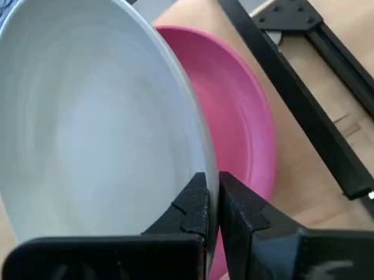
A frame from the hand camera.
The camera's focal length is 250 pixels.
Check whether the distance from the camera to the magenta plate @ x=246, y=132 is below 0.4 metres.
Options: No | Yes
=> Yes
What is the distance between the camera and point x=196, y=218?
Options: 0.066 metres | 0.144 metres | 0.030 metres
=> 0.066 metres
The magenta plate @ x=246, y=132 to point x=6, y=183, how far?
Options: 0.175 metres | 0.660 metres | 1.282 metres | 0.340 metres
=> 0.175 metres
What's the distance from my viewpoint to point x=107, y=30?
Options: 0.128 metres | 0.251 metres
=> 0.128 metres
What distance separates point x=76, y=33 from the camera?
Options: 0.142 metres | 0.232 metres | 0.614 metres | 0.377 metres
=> 0.142 metres
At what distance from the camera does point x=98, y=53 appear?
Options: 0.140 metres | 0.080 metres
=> 0.140 metres
